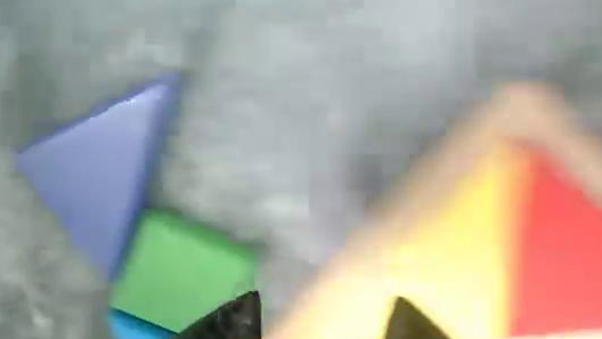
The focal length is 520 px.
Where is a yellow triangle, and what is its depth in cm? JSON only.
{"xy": [428, 279], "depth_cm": 17.1}
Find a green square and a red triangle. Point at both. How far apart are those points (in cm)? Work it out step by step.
Green square: at (182, 279), depth ≈ 17.2 cm
Red triangle: at (576, 250), depth ≈ 16.1 cm
Difference in the image plane ≈ 12.5 cm
Depth difference = 17.2 − 16.1 = 1.1 cm
Total distance = √(difference in the image plane² + depth difference²) = √(12.5² + 1.1²) = 12.5 cm
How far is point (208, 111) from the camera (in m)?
0.16
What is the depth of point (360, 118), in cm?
15.6
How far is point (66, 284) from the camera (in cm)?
19.2
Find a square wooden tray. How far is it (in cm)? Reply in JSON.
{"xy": [519, 113], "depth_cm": 14.9}
